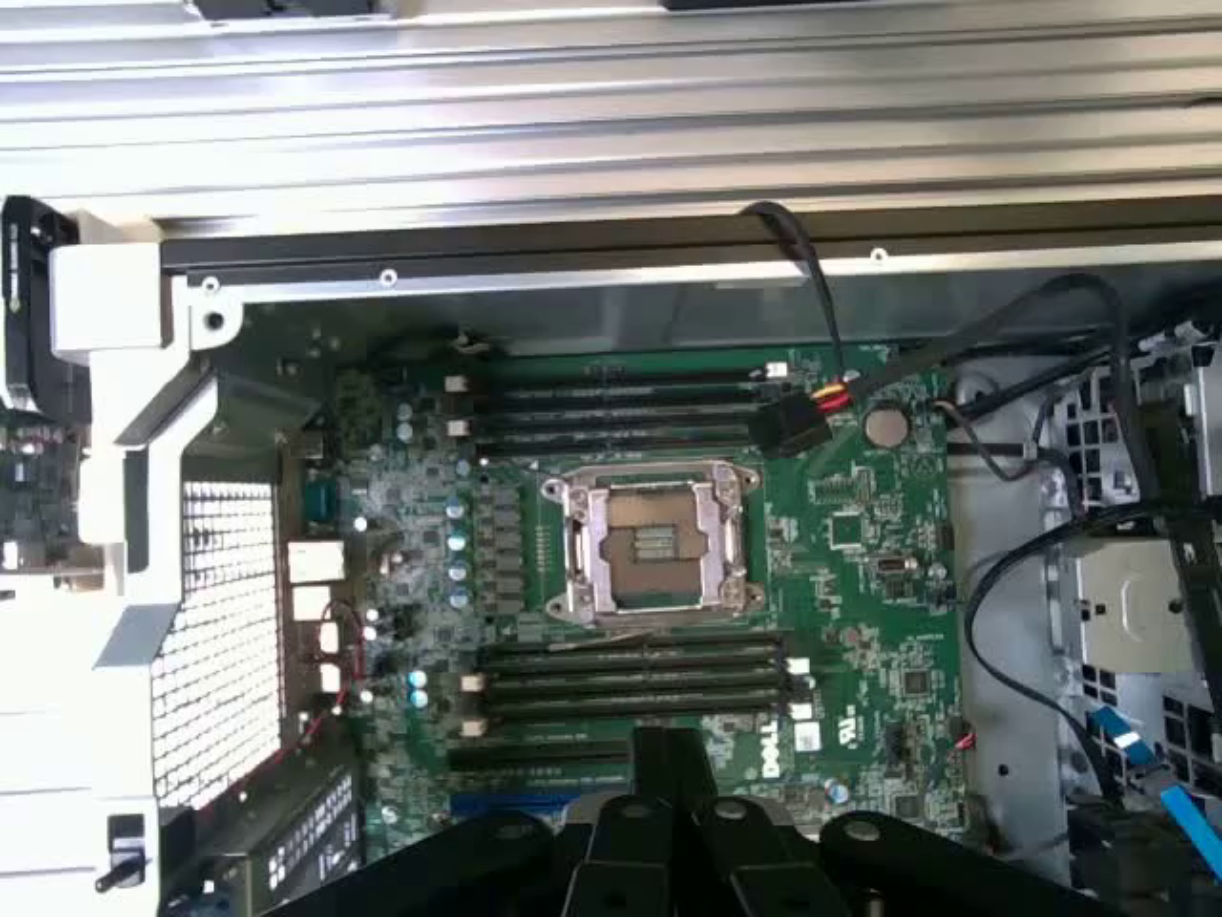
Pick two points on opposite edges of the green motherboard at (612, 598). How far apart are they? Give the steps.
Actual size ~ 27.5 cm
Endpoints: (376, 607), (954, 586)
Apparent size = sqrt((954 - 376)**2 + (607 - 586)**2) = 578 px
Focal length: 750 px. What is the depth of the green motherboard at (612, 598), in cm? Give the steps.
Distance from the camera = focal length * actual size / apparent size = 750 * 27.5 / 578 = 35.7 cm
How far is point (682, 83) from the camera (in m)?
0.387
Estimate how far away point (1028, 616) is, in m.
0.367
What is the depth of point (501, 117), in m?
0.385
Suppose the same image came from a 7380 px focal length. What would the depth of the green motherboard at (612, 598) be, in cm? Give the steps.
Distance from the camera = focal length * actual size / apparent size = 7380 * 27.5 / 578 = 351.1 cm
